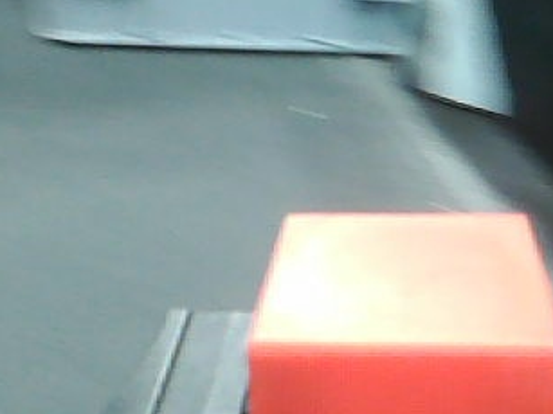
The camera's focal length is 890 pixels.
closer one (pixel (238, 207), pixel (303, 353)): pixel (303, 353)
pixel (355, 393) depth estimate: 87 millimetres
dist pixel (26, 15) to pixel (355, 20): 376 millimetres
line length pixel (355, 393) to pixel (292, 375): 6 millimetres
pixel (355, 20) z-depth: 963 millimetres
